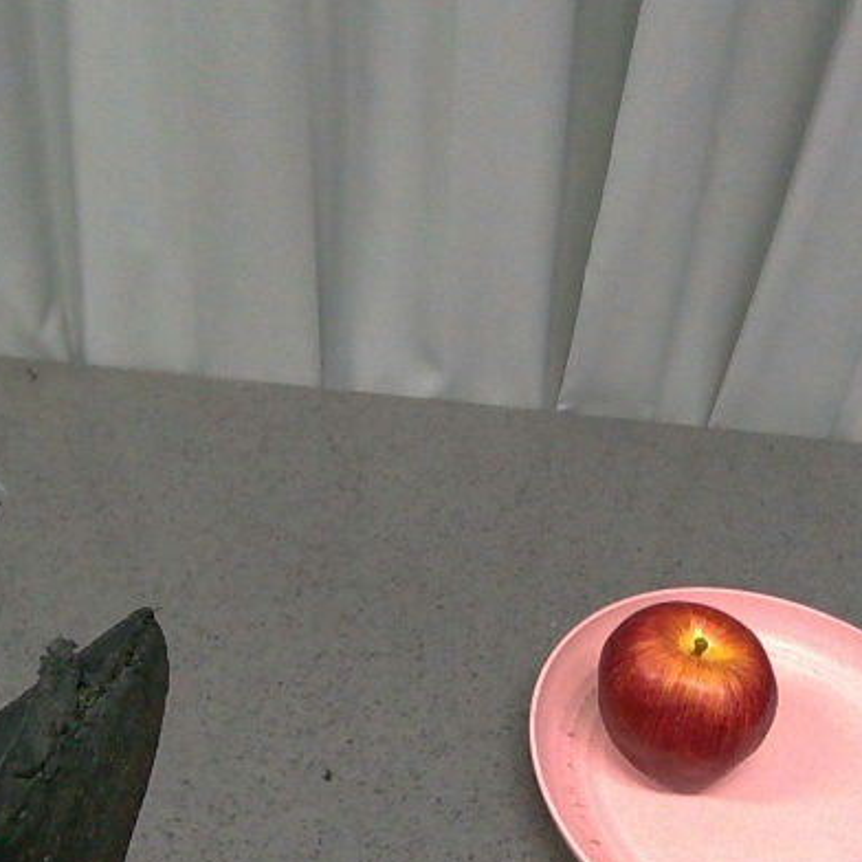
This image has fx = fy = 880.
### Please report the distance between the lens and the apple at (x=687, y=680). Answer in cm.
38.1

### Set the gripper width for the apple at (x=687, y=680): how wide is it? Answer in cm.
8.0

